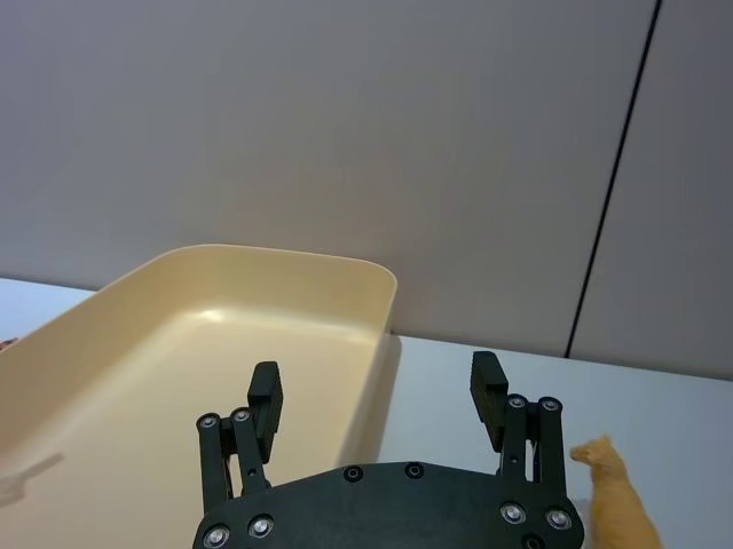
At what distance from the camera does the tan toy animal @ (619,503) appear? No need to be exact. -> 25 centimetres
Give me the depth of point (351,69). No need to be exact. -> 37 centimetres
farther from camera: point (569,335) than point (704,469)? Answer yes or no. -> Yes
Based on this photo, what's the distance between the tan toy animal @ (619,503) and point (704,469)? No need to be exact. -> 15 centimetres
